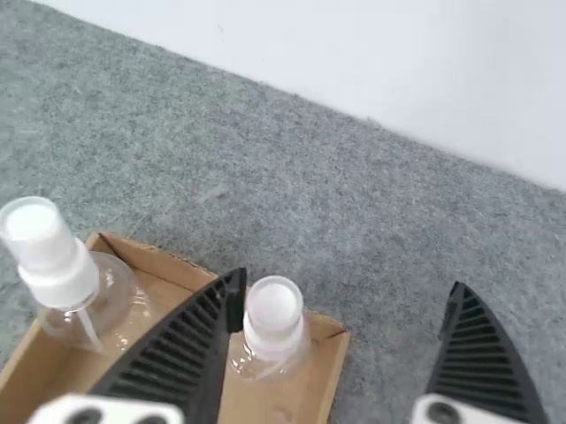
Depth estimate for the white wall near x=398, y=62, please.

approx. 376mm

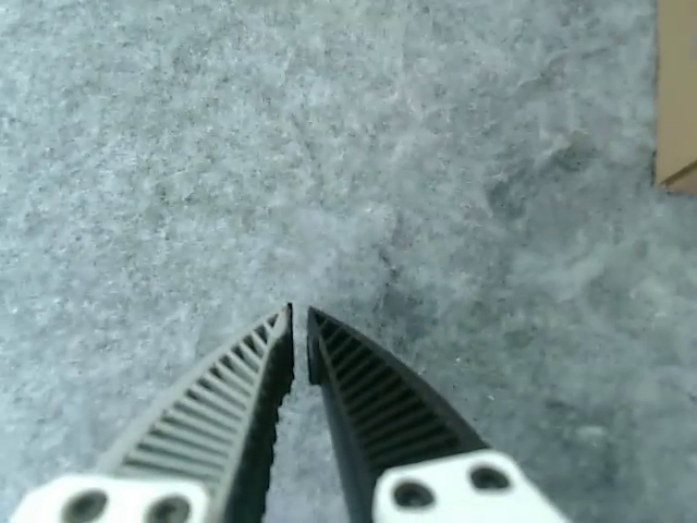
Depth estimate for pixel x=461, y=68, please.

approx. 158mm

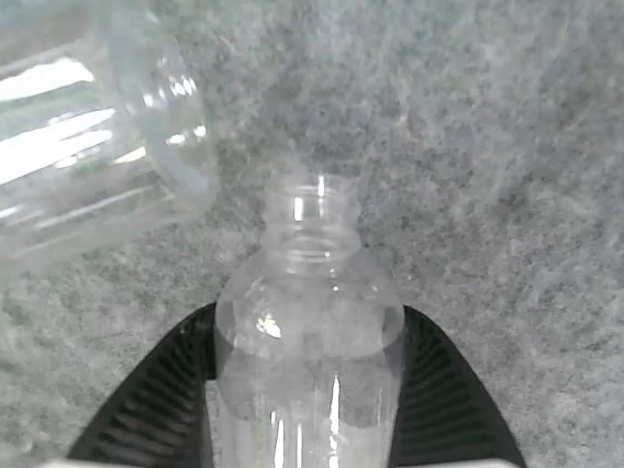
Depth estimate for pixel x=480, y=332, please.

approx. 134mm

